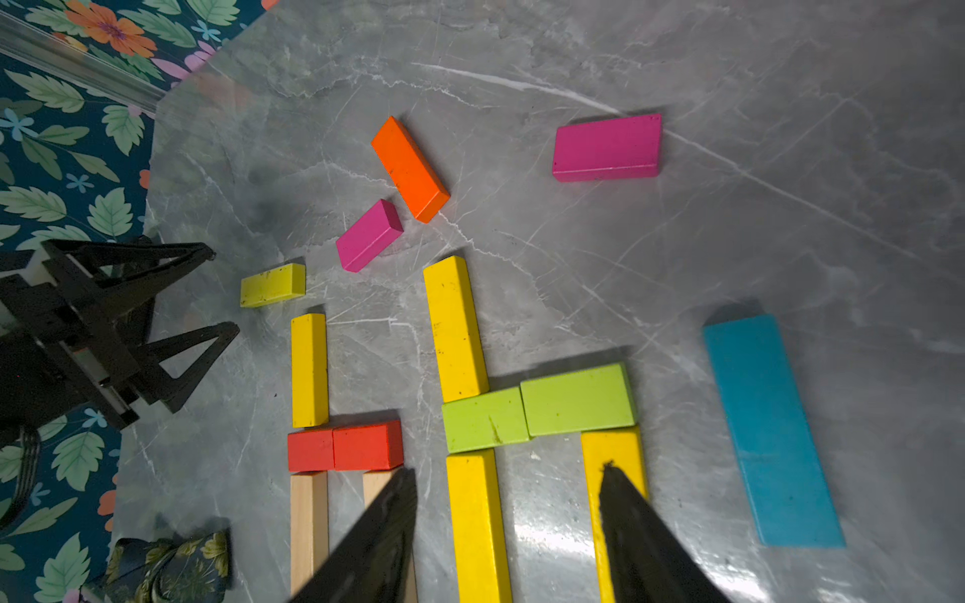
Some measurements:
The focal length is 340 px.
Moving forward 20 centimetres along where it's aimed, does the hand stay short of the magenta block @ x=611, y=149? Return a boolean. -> False
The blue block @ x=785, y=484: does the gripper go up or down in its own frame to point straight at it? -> down
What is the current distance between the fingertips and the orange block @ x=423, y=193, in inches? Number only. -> 8.2
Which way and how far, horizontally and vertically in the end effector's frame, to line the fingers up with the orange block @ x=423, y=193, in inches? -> 2.2 left; 1.5 up
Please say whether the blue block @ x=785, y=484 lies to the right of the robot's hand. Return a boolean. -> True
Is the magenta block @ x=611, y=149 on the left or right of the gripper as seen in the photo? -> right
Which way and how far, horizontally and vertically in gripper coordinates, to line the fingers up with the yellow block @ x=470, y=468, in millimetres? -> 16 left; 99 down
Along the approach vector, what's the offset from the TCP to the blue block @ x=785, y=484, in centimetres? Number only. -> 3.4
